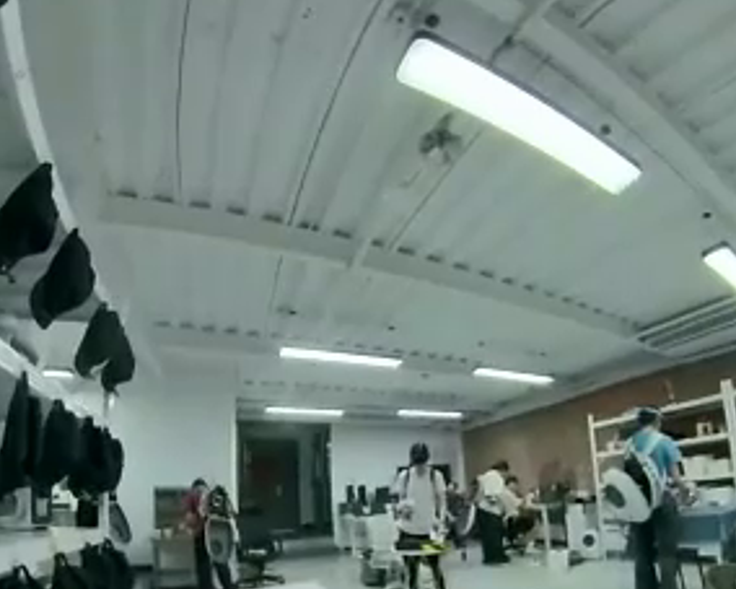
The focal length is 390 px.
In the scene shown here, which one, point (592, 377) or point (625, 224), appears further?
point (592, 377)

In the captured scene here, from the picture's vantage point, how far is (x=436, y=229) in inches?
114.93

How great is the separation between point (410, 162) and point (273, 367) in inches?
142.90

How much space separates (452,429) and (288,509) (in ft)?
8.546

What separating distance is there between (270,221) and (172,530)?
3584 mm

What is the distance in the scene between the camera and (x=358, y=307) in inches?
157.26

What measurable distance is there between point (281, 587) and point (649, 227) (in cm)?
336.8

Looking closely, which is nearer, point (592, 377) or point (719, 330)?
point (719, 330)

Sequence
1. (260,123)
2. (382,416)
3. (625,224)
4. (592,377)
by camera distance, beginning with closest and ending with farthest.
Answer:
(260,123)
(625,224)
(592,377)
(382,416)

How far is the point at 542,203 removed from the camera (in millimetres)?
2508

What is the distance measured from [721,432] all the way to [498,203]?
3.326m

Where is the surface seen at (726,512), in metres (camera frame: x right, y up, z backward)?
(2.355, -1.378, -1.578)

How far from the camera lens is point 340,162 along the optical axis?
243.6 cm

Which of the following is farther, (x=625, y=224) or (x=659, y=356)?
(x=659, y=356)

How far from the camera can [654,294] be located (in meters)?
3.262

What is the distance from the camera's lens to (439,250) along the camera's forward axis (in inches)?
122.94

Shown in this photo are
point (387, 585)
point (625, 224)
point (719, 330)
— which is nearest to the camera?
point (625, 224)

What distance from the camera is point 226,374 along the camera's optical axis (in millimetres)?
5378

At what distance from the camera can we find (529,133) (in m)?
1.604

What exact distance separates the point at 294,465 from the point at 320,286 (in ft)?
9.719

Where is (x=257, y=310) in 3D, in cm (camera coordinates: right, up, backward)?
(-108.9, -13.0, -417.3)

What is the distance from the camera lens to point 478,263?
3230 mm

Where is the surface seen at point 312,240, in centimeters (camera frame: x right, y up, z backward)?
(-38.7, 37.8, -296.4)
